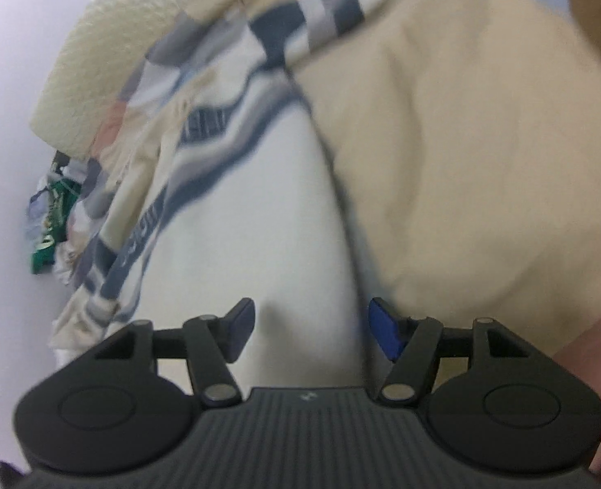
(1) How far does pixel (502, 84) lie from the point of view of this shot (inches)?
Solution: approximately 6.2 in
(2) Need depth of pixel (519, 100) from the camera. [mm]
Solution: approximately 147 mm
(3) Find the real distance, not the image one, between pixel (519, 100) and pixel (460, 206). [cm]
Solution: approximately 9.2 cm
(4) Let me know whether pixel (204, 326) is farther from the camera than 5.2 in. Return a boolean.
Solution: false
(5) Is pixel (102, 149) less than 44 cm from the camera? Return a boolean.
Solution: false
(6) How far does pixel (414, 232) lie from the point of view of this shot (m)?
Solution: approximately 0.172 m
